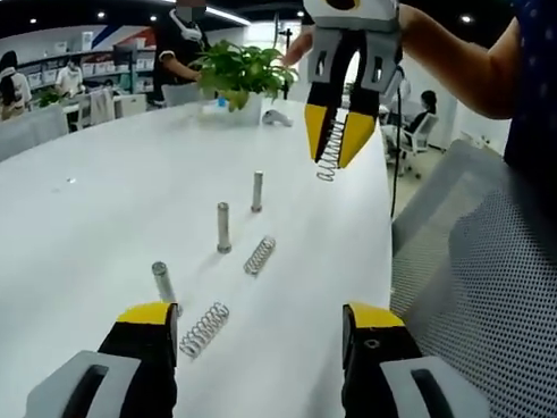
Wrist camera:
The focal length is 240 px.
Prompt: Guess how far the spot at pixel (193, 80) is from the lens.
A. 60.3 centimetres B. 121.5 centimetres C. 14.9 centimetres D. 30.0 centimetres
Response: B.

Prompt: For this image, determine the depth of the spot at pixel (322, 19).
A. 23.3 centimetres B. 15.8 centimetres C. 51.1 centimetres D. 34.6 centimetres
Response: B.

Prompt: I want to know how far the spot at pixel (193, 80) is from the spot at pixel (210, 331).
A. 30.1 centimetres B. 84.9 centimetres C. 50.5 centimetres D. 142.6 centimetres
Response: D.

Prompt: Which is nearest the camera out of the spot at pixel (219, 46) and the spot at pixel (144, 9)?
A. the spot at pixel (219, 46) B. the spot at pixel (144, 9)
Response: A.

